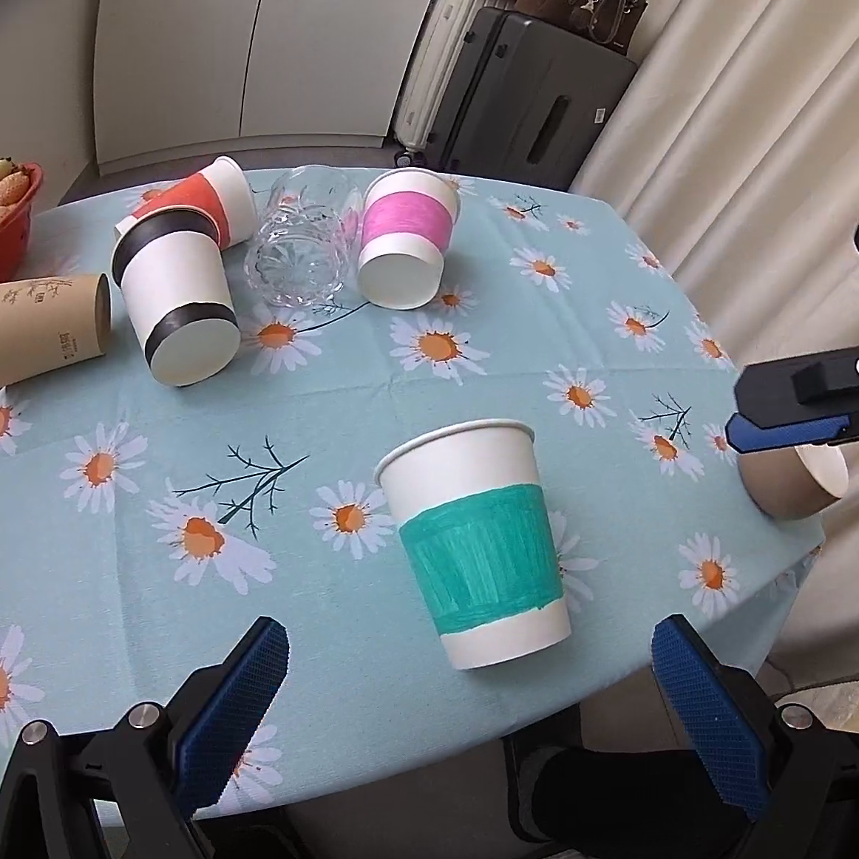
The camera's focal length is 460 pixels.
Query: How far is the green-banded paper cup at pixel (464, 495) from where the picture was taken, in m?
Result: 0.171 metres
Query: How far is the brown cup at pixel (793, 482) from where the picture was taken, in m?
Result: 0.280 metres
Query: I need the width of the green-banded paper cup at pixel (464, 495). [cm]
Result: 5.8 centimetres
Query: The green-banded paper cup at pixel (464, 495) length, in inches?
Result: 3.6 inches
